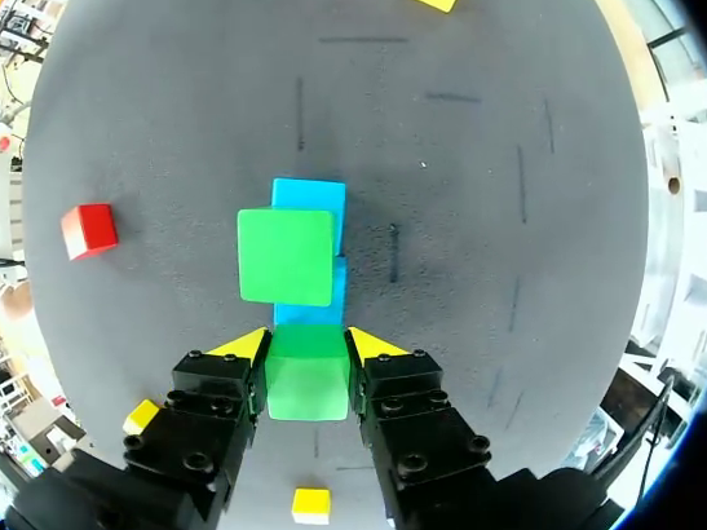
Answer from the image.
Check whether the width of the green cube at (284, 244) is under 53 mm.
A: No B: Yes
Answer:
B: Yes
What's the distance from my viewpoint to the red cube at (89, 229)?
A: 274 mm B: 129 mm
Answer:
B: 129 mm
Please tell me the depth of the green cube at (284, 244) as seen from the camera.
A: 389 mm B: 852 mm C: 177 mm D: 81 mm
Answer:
D: 81 mm
